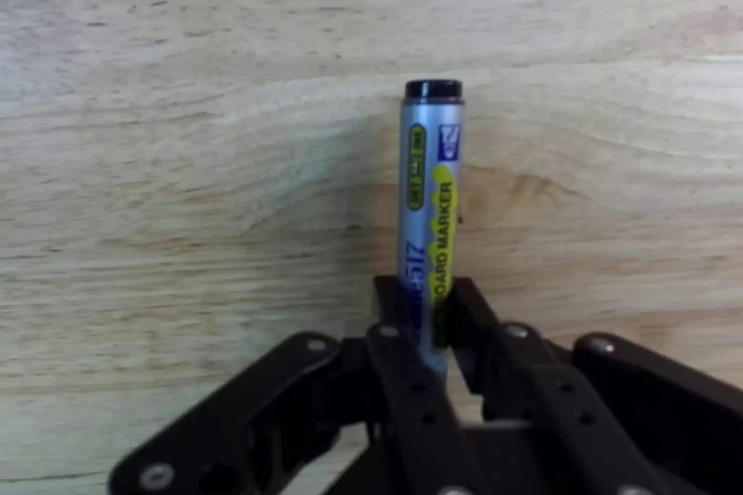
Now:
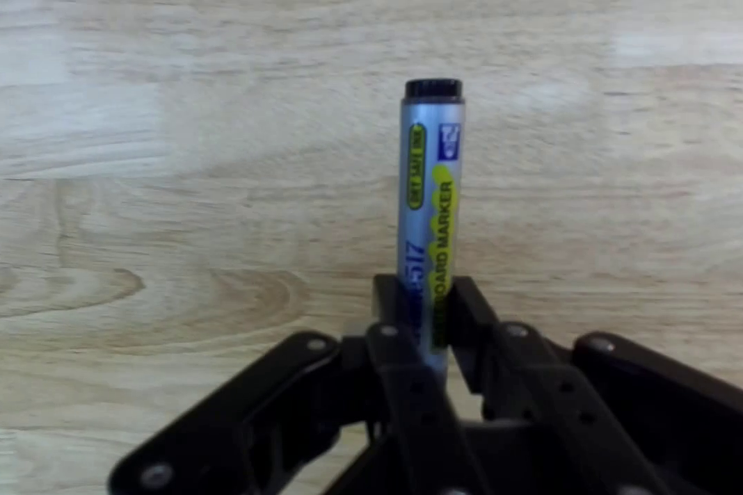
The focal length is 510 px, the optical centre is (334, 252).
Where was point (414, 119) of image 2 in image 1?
moved
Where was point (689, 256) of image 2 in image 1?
[227, 206]
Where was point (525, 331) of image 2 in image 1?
on the gripper
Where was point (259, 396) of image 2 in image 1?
on the gripper
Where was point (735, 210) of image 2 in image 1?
[275, 135]
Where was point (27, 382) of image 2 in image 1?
out of view
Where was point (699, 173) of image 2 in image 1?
[214, 82]
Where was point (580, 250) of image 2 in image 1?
[76, 208]
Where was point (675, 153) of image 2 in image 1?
[174, 53]
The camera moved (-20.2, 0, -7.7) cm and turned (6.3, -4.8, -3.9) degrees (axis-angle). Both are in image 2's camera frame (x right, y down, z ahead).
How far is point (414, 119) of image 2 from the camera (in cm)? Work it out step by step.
In image 1: it moved, so can't triangulate
Depth by eye ≈ 14.6 cm
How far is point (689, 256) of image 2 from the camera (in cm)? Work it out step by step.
In image 1: (227, 206)
Lens distortion: small
Corrected for the turn = (227, 206) rotated by (-6.3, 4.8, 3.9) degrees = (273, 257)
Disparity in x = 273 - 689 = -416 px
Pixels from centre = 273 - 334 = -61 px
Depth = (focal length · move right - pixels from centre · move ahead) / disparity = (510 · (-20.2) - (-61) · (-7.7)) / (-416) = (-10302 - 469.7) / (-416) = -10771.7 / (-416) = 25.9 cm
